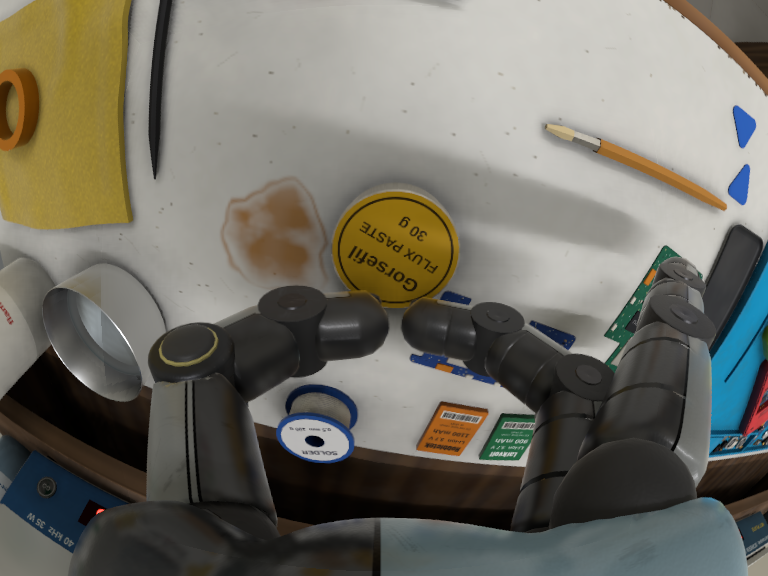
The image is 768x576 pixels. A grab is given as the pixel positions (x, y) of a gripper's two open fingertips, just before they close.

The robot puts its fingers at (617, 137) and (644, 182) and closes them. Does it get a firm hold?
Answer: No

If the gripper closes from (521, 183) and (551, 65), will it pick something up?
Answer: No

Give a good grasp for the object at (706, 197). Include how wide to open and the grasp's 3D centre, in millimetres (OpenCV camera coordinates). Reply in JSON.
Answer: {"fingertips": [[643, 196], [660, 142]], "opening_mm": 30, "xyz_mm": [133, -59, 138]}

